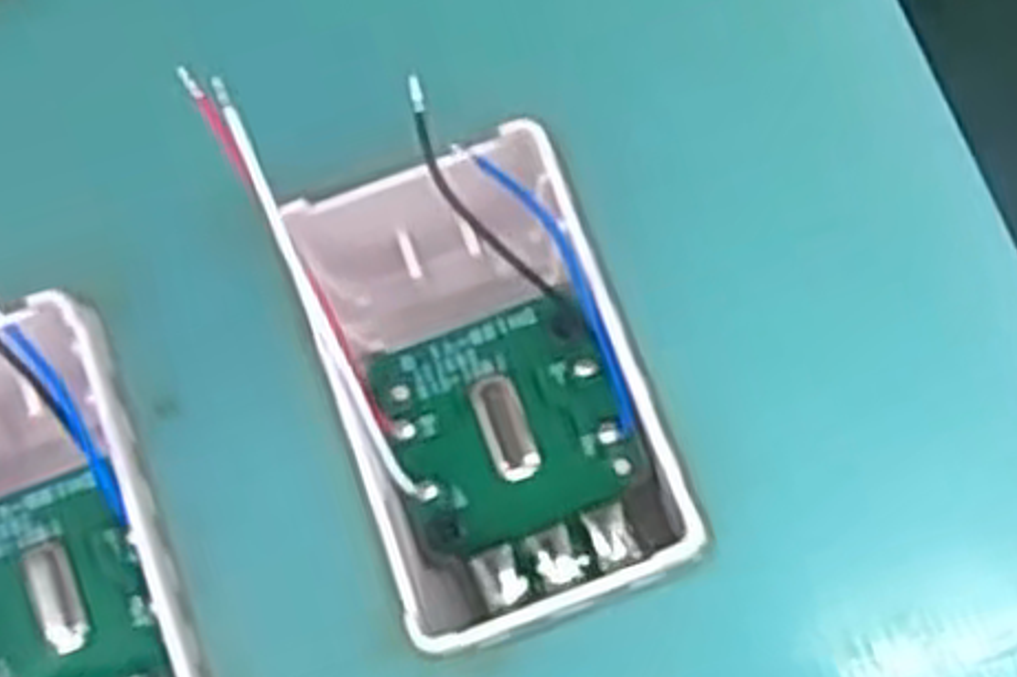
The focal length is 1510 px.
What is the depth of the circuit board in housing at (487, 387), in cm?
10.0
